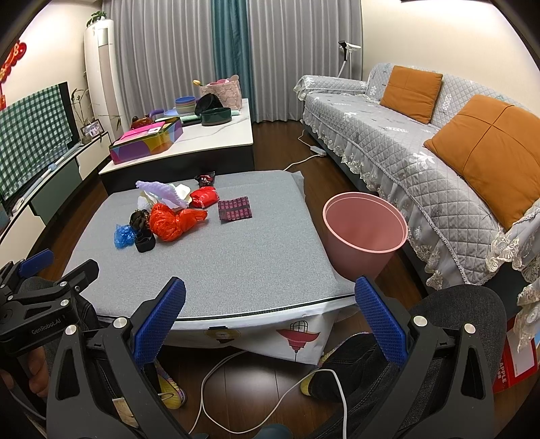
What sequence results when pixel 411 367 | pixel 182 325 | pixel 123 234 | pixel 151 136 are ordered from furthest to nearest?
pixel 151 136, pixel 123 234, pixel 182 325, pixel 411 367

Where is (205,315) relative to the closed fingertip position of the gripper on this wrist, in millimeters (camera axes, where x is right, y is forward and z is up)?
(-107, 175, -117)

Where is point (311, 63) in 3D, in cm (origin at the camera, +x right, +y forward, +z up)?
(46.4, 182.3, 180.3)

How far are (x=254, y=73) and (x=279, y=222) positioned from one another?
2153 mm

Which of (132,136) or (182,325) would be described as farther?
(132,136)

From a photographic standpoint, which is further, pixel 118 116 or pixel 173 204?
pixel 118 116

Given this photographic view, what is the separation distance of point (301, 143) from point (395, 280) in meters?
1.382

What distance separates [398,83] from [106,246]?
185.2 centimetres

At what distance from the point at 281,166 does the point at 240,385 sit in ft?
4.040

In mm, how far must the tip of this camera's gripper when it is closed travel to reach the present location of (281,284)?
234

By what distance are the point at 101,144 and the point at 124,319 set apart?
2.148 m

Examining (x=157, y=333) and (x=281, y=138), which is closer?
(x=157, y=333)

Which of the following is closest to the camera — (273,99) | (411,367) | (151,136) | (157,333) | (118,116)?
(411,367)

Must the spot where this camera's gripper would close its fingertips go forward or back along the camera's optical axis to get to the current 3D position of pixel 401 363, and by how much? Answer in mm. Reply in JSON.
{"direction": "back", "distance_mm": 77}

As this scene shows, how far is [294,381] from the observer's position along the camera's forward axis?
1.441 feet

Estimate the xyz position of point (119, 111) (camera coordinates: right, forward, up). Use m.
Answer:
(-1.589, 1.530, 1.161)

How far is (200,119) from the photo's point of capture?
2.680ft

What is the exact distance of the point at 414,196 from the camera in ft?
1.843

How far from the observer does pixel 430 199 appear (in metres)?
0.494

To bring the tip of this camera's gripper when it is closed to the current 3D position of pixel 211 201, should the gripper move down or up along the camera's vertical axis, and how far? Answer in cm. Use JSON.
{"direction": "up", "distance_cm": 9.0}

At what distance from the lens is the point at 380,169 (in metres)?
0.750

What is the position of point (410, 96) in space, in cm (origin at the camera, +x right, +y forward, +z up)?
(95.3, 97.5, 85.2)

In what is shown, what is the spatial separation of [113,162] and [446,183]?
113.2cm

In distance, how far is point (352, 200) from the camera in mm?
613

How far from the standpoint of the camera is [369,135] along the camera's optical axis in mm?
790

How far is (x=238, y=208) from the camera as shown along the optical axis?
0.483m

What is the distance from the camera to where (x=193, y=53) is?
1.581 meters
